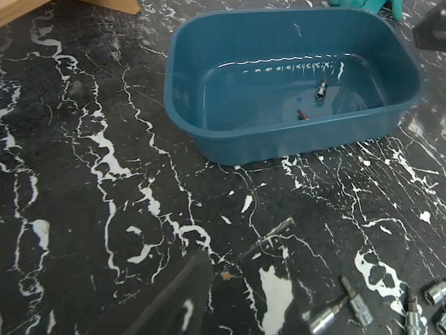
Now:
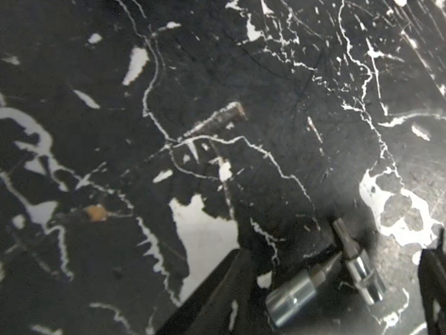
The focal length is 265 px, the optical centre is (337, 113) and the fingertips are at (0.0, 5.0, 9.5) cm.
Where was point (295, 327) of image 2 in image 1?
out of view
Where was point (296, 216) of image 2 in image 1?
[321, 278]
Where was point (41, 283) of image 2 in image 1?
[200, 314]
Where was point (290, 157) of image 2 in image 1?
[317, 244]
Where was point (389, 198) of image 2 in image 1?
[372, 267]
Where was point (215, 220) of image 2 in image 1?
[280, 280]
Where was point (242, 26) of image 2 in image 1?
[293, 182]
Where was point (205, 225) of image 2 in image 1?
[276, 282]
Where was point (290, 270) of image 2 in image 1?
[319, 308]
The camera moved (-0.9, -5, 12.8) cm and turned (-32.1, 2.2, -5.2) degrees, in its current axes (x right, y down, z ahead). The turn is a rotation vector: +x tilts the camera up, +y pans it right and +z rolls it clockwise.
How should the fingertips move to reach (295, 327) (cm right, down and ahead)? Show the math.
In image 1: out of view, so can't triangulate
Depth by eye ≈ 10.6 cm
Right of the camera ≈ -1.7 cm
Down from the camera ≈ 8.1 cm
From the fingertips = (right, down, depth) − fingertips = (-1.7, 8.1, 10.6) − (0.0, 5.0, 9.5) = (-1.7, 3.1, 1.1) cm
Between the fingers? no
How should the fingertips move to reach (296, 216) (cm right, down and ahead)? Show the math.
In image 1: (321, 278)
Lens distortion: small, but non-square pixels can throw off triangulation
Depth by eye ≈ 11.1 cm
Right of the camera ≈ -1.7 cm
Down from the camera ≈ 4.1 cm
From the fingertips = (right, down, depth) − fingertips = (-1.7, 4.1, 11.1) − (0.0, 5.0, 9.5) = (-1.7, -0.9, 1.6) cm
Between the fingers? no
